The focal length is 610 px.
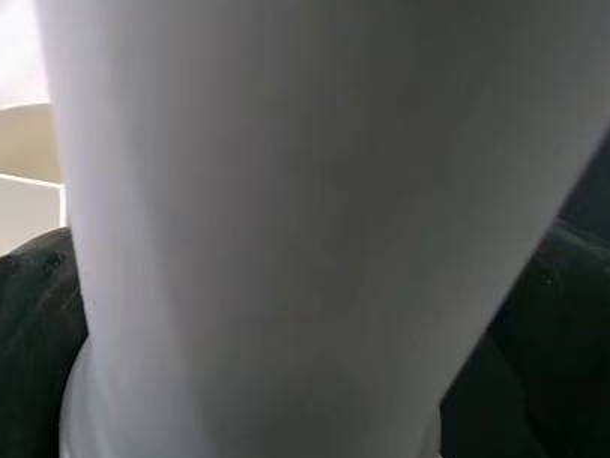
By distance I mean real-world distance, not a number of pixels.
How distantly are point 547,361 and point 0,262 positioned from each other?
6.3cm

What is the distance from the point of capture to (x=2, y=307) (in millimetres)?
62

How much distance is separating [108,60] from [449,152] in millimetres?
27

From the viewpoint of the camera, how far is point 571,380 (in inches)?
2.73

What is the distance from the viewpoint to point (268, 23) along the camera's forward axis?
0.134 feet

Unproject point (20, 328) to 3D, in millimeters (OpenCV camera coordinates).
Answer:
(-29, 10, 61)

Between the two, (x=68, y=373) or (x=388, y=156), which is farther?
(x=68, y=373)

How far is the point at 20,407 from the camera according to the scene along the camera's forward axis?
59 millimetres

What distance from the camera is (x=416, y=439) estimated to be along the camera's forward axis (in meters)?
0.07

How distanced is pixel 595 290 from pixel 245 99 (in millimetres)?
46

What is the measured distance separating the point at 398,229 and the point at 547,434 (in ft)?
0.12

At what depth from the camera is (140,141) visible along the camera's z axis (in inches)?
1.90

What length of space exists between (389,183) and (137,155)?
2.1 cm

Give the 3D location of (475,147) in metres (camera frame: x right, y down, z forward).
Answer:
(0.012, -0.006, 0.046)

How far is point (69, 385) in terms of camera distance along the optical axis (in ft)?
0.21

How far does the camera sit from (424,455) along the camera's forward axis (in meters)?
0.07

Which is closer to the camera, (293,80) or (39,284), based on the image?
(293,80)

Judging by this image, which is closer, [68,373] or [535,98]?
[535,98]

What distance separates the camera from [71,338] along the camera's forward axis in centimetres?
6.7

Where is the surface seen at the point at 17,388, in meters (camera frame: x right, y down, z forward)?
(-0.029, 0.016, 0.059)
